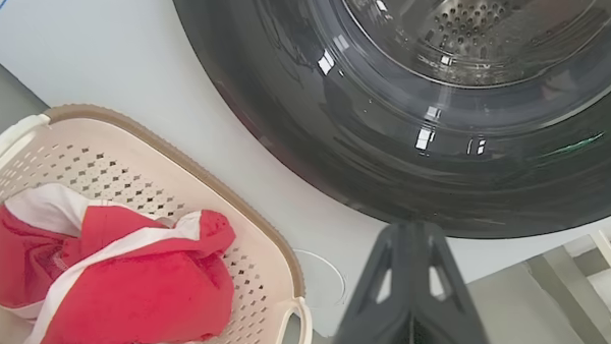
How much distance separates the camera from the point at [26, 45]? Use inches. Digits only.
21.3

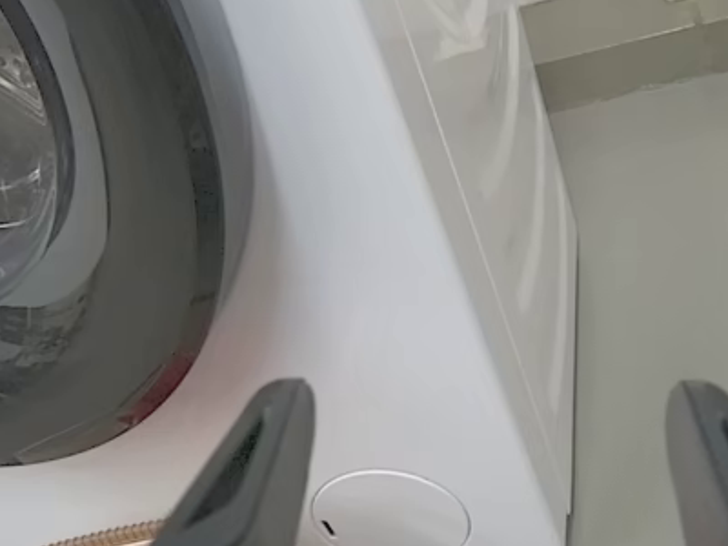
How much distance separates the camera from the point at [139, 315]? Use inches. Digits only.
19.4

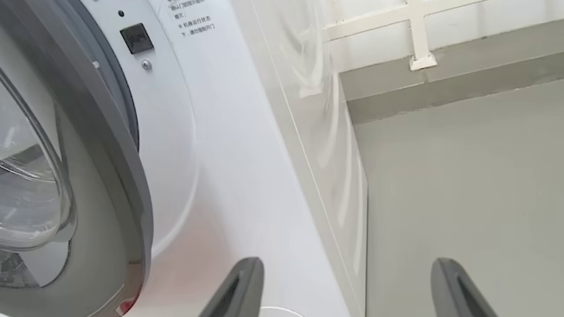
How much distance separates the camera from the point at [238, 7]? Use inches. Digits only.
14.7

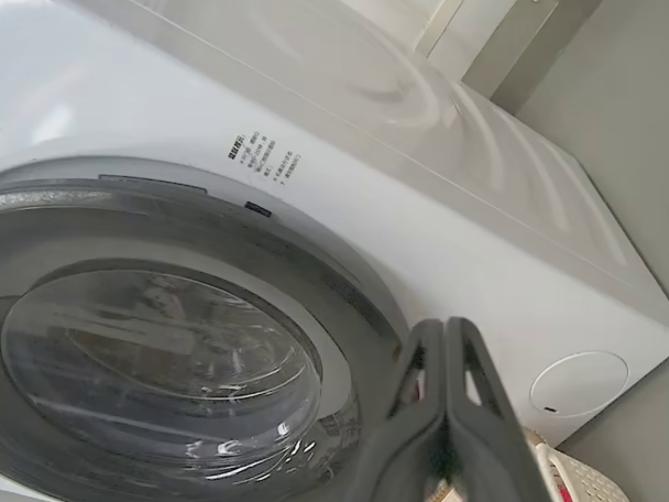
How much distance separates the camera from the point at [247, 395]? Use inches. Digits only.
24.5

